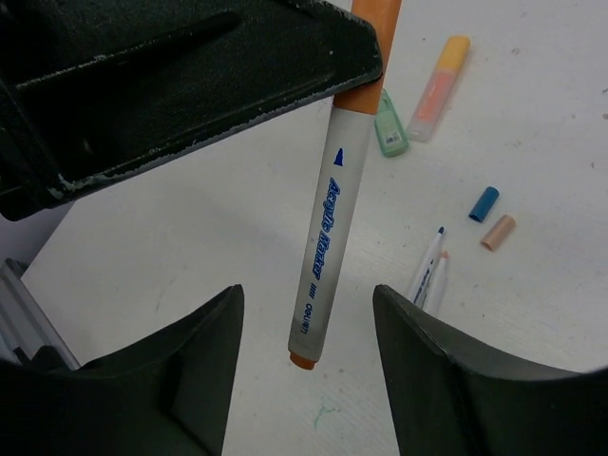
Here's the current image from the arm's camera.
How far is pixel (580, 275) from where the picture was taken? About 0.279m.
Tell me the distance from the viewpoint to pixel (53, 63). About 0.076m.
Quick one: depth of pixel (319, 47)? About 0.088m.
